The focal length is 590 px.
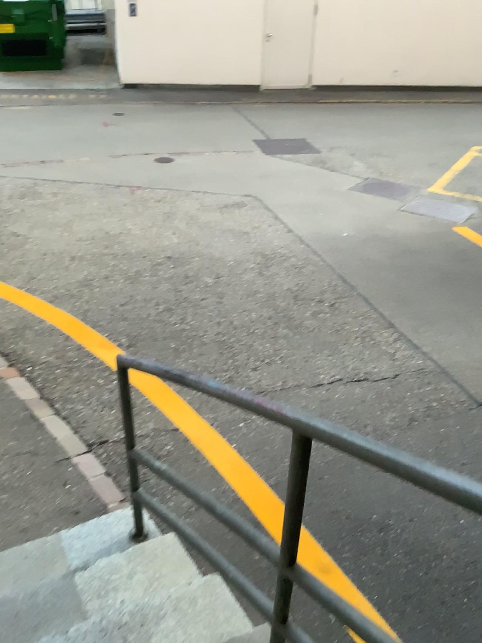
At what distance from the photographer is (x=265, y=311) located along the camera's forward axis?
448cm

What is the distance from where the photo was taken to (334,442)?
1041 mm

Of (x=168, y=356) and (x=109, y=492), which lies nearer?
(x=109, y=492)

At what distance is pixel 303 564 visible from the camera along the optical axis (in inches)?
101

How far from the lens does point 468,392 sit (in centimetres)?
364

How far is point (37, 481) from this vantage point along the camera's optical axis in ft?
9.68

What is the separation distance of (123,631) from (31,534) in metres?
0.88

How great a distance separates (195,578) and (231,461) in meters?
0.56

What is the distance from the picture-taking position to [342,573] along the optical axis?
255 cm

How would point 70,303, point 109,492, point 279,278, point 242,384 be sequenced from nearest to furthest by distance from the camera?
point 109,492 < point 242,384 < point 70,303 < point 279,278

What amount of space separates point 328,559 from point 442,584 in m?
0.48

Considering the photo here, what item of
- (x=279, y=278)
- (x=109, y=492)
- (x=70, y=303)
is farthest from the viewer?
(x=279, y=278)

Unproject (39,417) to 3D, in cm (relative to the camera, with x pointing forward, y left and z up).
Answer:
(338, 115, -55)

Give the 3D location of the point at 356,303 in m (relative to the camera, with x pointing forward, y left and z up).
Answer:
(4.61, -0.91, 0.14)

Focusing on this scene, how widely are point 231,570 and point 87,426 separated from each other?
5.99ft

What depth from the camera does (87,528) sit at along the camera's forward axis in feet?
8.59

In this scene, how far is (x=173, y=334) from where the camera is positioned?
4.21 m

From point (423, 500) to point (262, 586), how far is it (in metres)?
0.97

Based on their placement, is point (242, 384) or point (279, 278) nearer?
point (242, 384)

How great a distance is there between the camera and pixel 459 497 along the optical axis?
85cm

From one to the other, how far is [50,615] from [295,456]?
4.56 ft

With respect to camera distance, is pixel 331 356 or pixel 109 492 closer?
pixel 109 492

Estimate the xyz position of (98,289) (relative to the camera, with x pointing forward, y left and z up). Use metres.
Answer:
(4.69, 1.13, 0.25)
